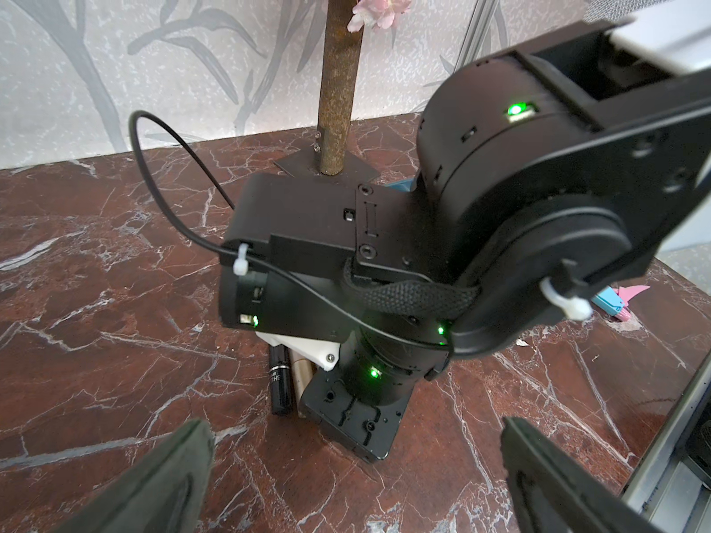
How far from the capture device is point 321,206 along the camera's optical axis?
0.12 m

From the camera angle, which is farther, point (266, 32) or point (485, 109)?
point (266, 32)

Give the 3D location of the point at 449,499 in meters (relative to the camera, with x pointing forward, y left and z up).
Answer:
(0.266, -0.083, -0.193)

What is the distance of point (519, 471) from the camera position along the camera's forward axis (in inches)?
3.32

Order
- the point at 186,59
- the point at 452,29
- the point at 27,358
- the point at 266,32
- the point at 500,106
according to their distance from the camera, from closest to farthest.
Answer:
the point at 500,106 → the point at 27,358 → the point at 186,59 → the point at 266,32 → the point at 452,29

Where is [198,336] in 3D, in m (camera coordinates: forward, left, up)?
(0.321, 0.169, -0.070)

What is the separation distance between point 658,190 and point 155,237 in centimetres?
46.6

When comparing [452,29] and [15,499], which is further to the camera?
[452,29]

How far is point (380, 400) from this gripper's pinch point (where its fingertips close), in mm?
104

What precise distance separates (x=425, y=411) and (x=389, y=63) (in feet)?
2.33

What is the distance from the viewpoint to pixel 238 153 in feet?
1.78

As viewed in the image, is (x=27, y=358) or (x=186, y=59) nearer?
(x=27, y=358)

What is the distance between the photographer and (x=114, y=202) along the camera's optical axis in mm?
418

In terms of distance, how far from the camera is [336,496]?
0.834ft

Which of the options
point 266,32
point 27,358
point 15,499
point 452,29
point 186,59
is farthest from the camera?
point 452,29

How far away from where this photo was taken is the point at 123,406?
0.27 m

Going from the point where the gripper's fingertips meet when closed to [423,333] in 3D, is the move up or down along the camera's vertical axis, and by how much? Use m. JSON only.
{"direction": "up", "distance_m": 0.021}

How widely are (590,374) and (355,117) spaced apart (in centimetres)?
66.7

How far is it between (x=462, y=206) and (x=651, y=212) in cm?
5.3

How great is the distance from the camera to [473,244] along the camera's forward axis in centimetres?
9.4

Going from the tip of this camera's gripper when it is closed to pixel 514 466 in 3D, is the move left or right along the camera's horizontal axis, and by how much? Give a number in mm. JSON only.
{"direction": "right", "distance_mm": 46}

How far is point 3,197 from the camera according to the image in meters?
0.39

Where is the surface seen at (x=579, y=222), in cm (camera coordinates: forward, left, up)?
(7.8, -5.8, 1.1)

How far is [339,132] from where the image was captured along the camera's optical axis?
0.49 meters

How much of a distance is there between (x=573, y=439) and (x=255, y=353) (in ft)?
1.14

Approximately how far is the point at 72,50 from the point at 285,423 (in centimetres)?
55.1

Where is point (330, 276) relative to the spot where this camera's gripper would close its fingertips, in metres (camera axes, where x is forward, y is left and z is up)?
(0.025, 0.010, 0.046)
